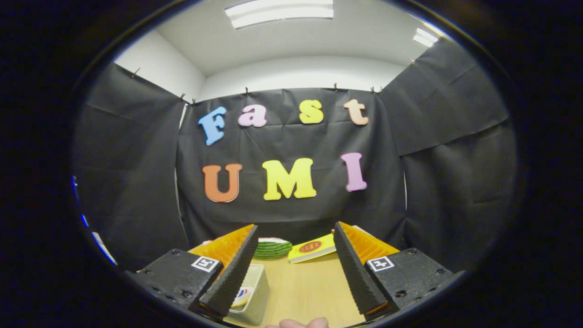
At what distance from the camera does the yellow book at (x=312, y=248) appear?
A. 645 mm
B. 1708 mm
C. 1050 mm
D. 397 mm
A
Order the green plate at (x=273, y=248) and pixel (x=352, y=163) by distance to the camera: which is closest?
A. the green plate at (x=273, y=248)
B. pixel (x=352, y=163)
A
What depth does the camera see pixel (x=216, y=103) at?
A. 1340 mm
B. 768 mm
C. 440 mm
A
